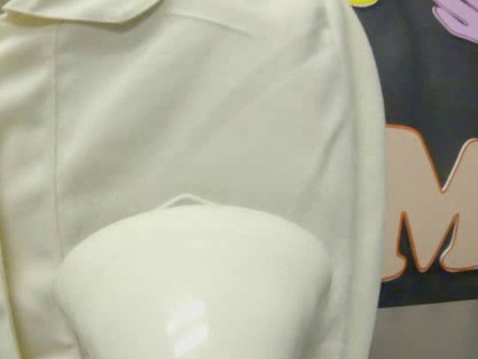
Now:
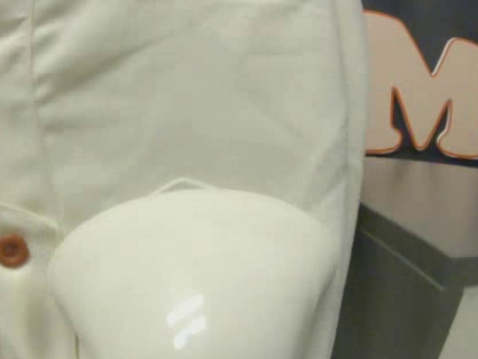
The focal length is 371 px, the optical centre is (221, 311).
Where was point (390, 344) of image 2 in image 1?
out of view
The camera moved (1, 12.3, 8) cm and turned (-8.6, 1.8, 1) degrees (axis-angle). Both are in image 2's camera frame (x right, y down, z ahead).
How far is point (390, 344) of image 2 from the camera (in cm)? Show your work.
Same point in image 1: out of view, so can't triangulate
Depth ≈ 17.0 cm
